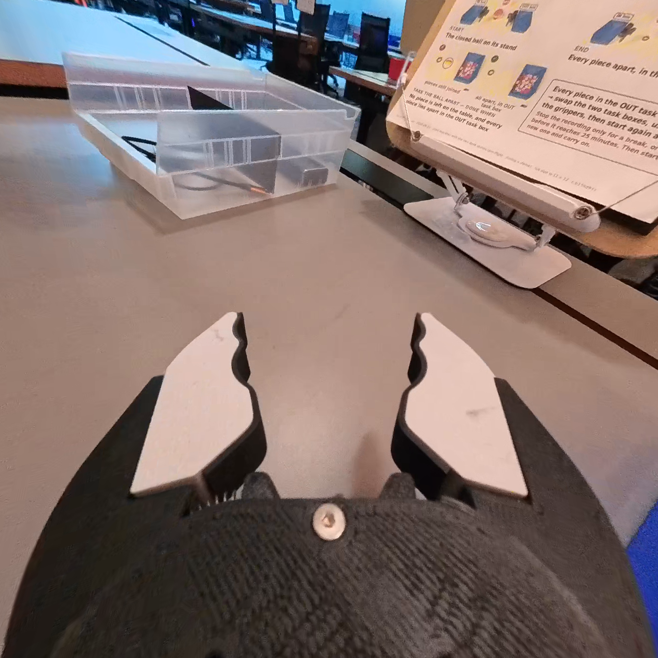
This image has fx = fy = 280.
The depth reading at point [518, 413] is 7.6 cm.
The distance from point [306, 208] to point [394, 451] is 36.9 cm.
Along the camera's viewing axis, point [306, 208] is 38.3 cm out.
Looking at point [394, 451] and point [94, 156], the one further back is point [94, 156].
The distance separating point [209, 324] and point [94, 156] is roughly 35.2 cm.
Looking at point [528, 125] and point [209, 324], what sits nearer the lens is point [209, 324].
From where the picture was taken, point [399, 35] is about 468.2 cm away.
